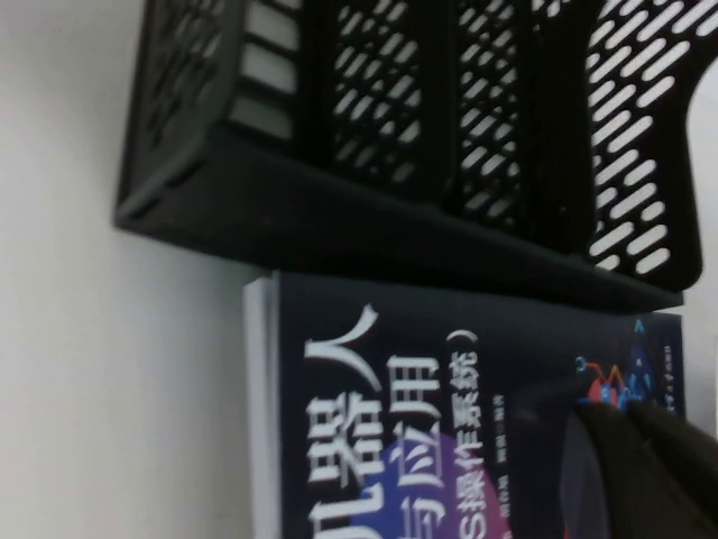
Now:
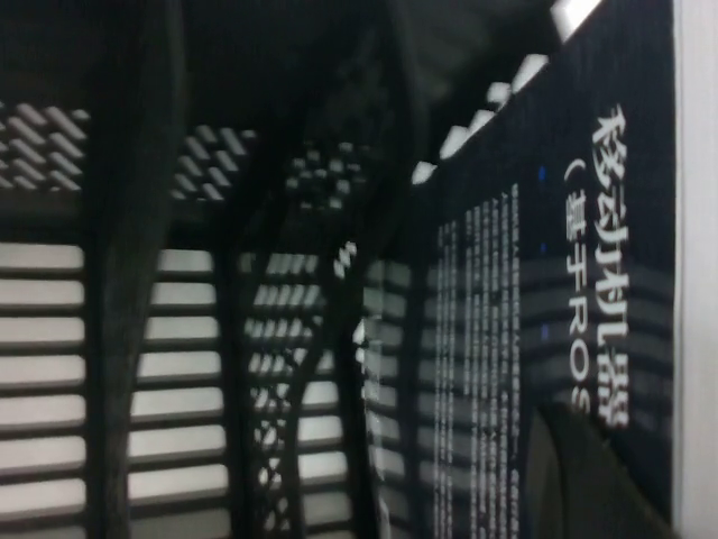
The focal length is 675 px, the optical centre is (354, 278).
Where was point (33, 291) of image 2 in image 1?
out of view
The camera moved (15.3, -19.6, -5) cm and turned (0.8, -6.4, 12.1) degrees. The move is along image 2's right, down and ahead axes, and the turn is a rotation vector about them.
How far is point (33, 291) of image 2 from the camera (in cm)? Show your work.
Same point in image 1: out of view, so can't triangulate
Depth ~ 42.4 cm
